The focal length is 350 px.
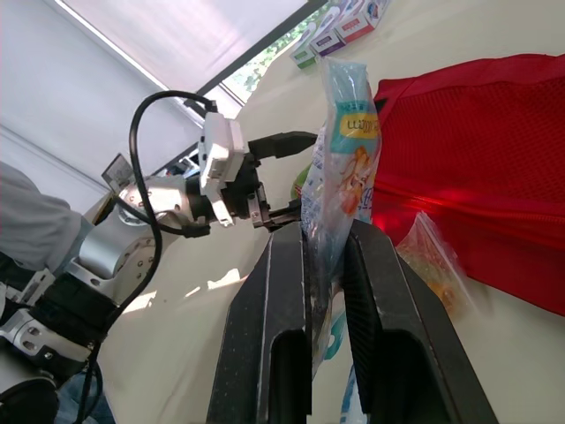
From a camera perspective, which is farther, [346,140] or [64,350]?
[64,350]

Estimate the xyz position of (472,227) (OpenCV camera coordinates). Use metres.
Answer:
(0.119, 0.009, 0.216)

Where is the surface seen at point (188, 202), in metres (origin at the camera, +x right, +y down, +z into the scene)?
(-0.091, -0.010, 0.325)

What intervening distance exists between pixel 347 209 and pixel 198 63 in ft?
4.11

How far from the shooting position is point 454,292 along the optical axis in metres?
0.21

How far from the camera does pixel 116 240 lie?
331mm

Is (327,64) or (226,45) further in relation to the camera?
(226,45)

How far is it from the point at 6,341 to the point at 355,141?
0.35 m

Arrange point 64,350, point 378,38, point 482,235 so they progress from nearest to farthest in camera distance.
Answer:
point 482,235 → point 64,350 → point 378,38

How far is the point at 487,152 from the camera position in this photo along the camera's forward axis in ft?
0.79

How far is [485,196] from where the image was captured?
0.22 metres

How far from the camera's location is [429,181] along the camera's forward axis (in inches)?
10.36

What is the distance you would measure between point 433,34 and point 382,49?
8.6cm

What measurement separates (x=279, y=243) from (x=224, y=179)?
0.732 feet

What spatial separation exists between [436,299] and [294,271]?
27 millimetres

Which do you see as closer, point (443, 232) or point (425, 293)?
point (425, 293)

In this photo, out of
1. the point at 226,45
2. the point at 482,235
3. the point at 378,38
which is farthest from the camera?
the point at 226,45

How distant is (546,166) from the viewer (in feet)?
0.67

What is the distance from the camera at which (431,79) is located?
34.1cm

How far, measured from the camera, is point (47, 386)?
0.29 m

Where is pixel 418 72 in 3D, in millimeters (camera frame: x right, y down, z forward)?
(145, -153, 373)

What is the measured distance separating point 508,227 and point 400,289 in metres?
0.17

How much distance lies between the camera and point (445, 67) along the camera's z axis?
0.34m
